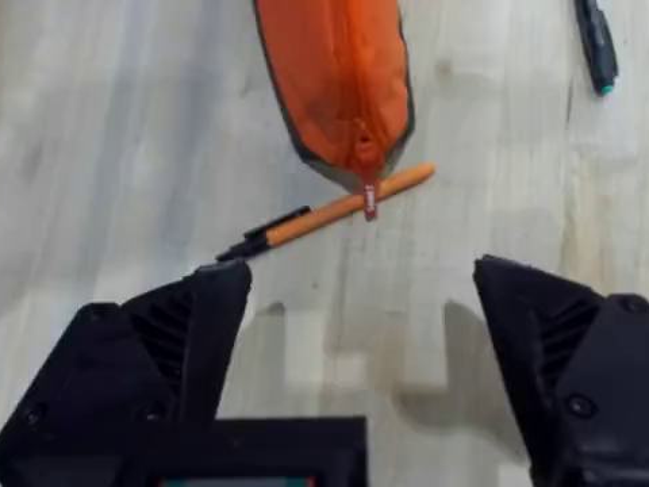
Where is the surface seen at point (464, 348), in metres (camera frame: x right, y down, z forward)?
(0.085, 0.063, 0.294)

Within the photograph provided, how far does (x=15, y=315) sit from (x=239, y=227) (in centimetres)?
14.5

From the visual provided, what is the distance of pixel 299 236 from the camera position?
1.005 feet

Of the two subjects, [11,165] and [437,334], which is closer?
[437,334]

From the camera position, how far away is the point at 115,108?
1.078ft

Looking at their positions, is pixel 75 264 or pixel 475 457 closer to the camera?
pixel 475 457

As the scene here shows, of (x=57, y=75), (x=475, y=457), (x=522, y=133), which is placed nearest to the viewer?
(x=475, y=457)

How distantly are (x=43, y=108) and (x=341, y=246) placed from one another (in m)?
0.212

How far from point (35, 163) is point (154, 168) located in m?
0.076

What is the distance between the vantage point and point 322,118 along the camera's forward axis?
26.3cm

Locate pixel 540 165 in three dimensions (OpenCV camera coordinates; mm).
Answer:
(138, -50, 307)

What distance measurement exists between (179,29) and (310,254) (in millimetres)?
175

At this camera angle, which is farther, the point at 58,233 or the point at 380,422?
the point at 58,233

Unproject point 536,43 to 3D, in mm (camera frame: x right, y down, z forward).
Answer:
(141, -133, 318)

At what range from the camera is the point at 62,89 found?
0.332 metres

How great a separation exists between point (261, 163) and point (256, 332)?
106 mm

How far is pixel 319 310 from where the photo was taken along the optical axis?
0.303 meters

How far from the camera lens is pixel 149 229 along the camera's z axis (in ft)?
1.039

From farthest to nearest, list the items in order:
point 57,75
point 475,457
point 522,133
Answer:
point 57,75 → point 522,133 → point 475,457

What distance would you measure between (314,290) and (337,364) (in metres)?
0.047

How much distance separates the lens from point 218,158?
1.050 feet

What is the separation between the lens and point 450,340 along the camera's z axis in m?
0.295

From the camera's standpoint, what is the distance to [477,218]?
0.304 m
